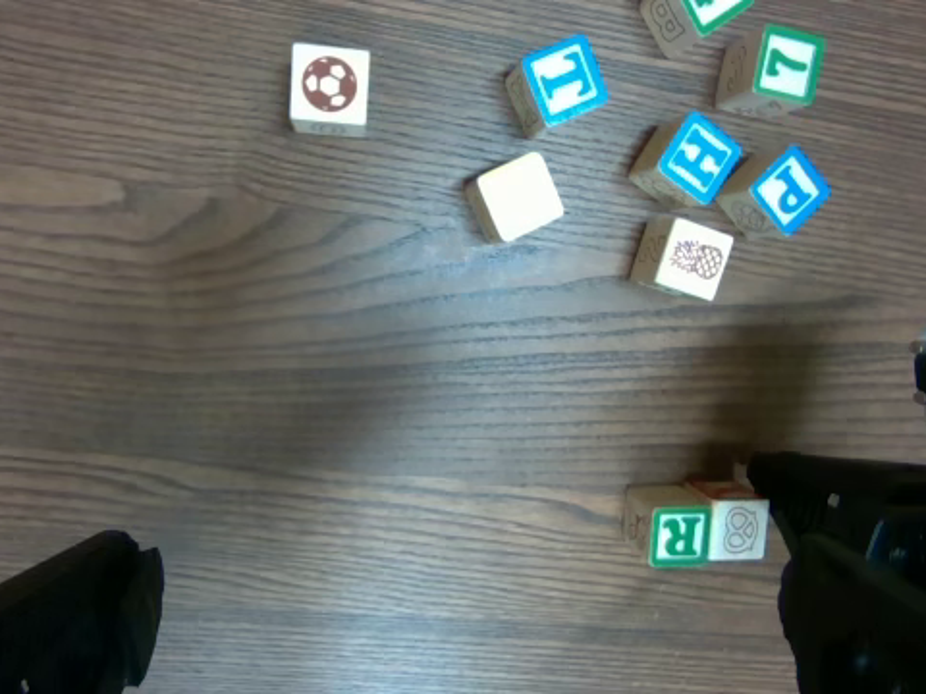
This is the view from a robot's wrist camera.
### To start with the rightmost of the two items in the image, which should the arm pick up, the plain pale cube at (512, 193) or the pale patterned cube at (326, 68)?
the plain pale cube

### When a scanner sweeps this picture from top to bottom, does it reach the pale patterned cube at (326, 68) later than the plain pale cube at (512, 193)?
no

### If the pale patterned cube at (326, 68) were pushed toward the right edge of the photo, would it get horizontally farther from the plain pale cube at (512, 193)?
no

